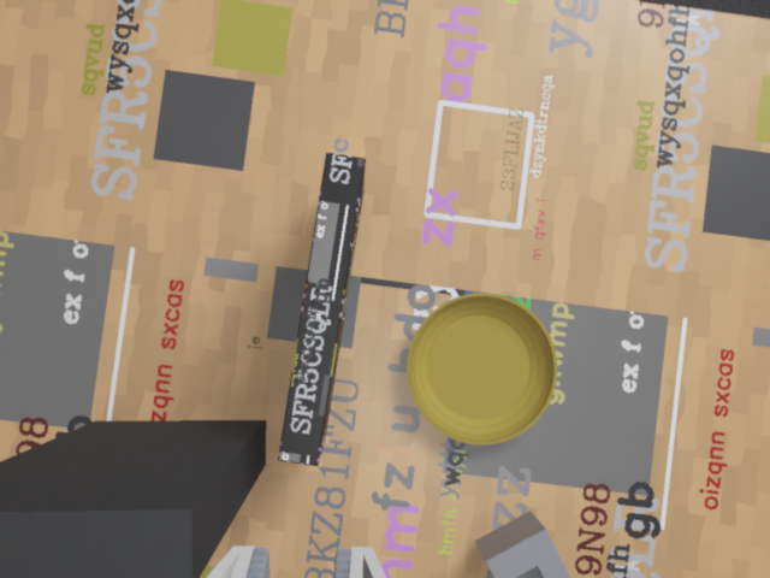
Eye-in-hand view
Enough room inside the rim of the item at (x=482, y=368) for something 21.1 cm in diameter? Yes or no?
no
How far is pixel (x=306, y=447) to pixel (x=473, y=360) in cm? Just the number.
15.6
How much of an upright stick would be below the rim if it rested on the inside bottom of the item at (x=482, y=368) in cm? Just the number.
1.4
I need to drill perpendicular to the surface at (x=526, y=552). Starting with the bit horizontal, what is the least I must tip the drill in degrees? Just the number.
90
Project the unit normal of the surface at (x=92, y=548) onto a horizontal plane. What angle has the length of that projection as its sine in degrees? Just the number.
0
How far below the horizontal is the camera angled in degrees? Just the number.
87
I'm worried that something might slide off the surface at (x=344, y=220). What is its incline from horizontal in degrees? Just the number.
0
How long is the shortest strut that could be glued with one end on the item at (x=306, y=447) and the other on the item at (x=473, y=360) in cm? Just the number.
4.7
